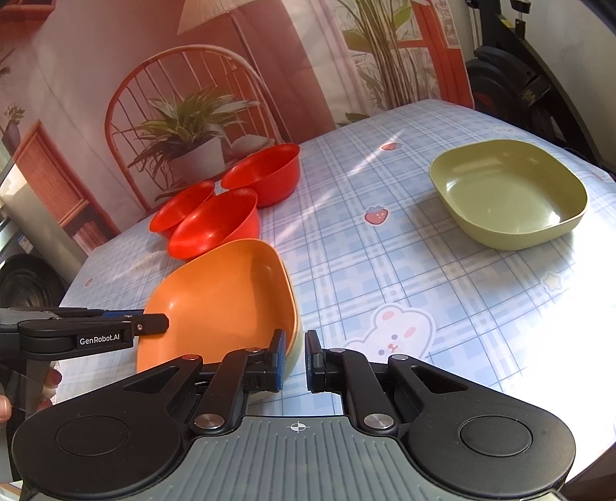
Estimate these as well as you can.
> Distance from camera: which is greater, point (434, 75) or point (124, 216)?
point (124, 216)
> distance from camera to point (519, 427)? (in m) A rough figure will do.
0.04
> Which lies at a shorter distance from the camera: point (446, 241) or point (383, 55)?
point (446, 241)
